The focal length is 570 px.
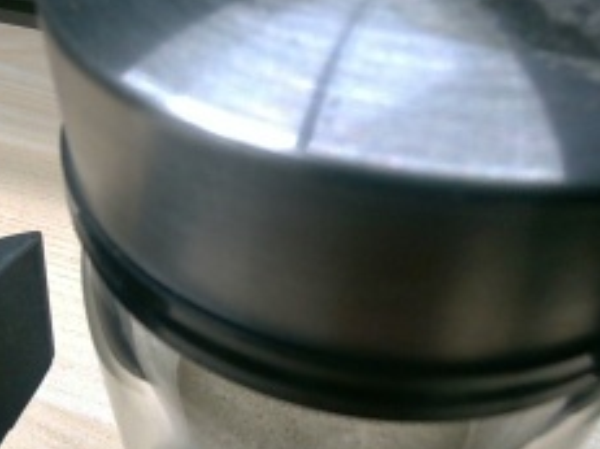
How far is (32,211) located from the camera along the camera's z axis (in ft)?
0.58

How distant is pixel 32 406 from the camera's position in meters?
0.13

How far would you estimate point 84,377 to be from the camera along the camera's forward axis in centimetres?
14.0

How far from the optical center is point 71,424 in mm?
131

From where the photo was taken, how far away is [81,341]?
14.5 centimetres

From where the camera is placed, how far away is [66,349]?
0.473 feet

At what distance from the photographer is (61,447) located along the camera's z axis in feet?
0.42
